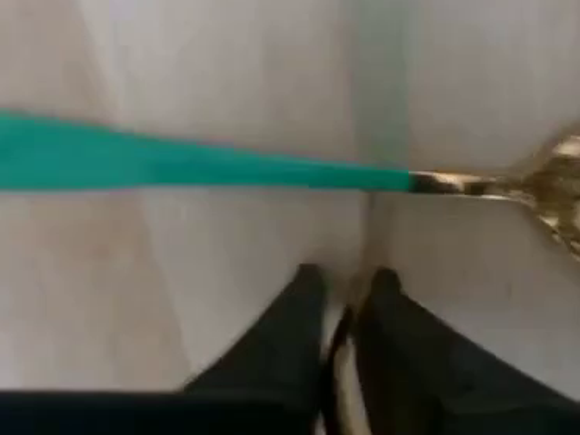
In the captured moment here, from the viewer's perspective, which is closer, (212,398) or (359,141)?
(212,398)

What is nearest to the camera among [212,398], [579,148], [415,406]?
[212,398]

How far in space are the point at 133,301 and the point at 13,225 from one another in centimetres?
3.1

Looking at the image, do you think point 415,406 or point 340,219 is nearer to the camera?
point 415,406

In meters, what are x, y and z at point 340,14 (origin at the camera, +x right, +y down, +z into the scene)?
(0.009, -0.037, 0.091)

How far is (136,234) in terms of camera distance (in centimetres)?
10.5

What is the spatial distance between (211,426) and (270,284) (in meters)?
0.070

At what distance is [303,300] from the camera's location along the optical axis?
0.289ft

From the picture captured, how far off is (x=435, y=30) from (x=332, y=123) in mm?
25

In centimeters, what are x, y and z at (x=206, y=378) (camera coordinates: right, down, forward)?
(-1.0, 1.9, 6.1)

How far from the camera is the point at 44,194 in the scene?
4.15 inches

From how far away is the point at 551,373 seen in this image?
0.103 metres

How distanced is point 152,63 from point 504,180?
0.070 m

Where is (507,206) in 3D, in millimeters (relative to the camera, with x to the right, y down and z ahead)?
(41, -2, 95)

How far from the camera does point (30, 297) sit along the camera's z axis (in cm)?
11.1

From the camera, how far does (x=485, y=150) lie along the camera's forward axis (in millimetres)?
92

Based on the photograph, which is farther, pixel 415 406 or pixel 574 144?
pixel 574 144

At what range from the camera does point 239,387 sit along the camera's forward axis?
5.9cm

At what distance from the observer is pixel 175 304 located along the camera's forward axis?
0.357 ft

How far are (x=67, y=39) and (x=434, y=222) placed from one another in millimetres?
79

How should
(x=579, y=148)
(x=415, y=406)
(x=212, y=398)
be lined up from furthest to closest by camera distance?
(x=579, y=148), (x=415, y=406), (x=212, y=398)

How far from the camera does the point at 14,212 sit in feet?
0.351

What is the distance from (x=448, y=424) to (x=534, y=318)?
0.052 m
